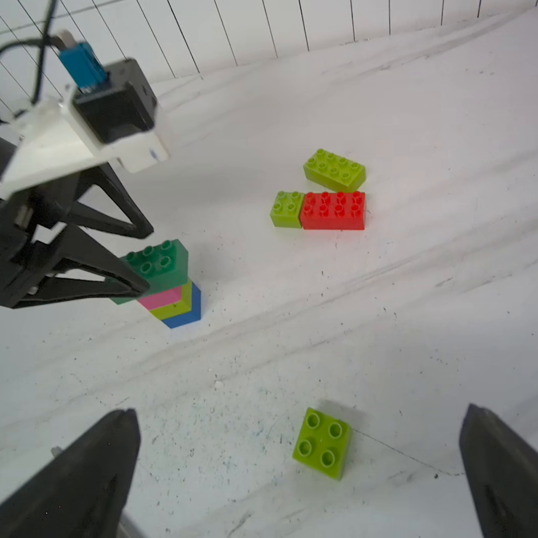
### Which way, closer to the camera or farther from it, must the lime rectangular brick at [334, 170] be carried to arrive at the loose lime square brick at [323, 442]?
Closer

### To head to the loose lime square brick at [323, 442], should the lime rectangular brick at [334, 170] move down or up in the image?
Down

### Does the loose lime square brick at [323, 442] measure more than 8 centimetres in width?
No

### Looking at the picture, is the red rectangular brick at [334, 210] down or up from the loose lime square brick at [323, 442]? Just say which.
Up

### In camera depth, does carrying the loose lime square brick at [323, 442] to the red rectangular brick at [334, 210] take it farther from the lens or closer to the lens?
Farther

